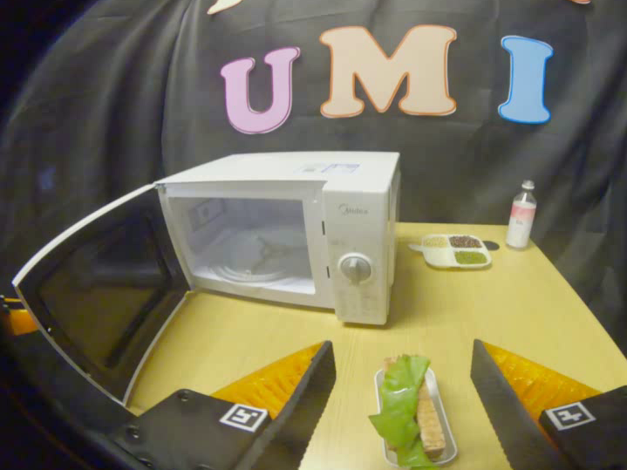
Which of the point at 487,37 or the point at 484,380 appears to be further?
the point at 487,37

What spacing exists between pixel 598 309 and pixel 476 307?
0.745m

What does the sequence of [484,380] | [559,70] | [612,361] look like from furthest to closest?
1. [559,70]
2. [612,361]
3. [484,380]

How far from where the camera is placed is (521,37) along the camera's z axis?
41.5 cm

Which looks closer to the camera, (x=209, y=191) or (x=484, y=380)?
(x=484, y=380)

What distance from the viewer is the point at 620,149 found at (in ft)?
1.333

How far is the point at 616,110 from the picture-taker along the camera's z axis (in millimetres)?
360

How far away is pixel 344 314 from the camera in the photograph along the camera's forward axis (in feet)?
1.448

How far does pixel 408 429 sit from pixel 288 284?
367mm

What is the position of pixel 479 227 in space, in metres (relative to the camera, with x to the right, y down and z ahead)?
(0.498, -0.027, 0.739)

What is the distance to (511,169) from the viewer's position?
2.051 feet

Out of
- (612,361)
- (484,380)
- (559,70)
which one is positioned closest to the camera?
(484,380)

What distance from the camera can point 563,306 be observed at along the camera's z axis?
36.8cm

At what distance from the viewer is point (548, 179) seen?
0.587 meters

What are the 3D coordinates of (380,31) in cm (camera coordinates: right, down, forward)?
(12.3, -64.1, 57.1)

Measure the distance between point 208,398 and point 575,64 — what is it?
1003mm

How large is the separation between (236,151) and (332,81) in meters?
0.384

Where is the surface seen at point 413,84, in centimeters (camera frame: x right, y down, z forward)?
(23.5, -46.4, 61.5)

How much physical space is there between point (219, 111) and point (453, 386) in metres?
0.990

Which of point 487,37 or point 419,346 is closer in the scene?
point 419,346

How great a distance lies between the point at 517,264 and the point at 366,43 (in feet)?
2.607

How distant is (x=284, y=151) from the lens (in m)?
0.833

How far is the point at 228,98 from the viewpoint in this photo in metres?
0.772
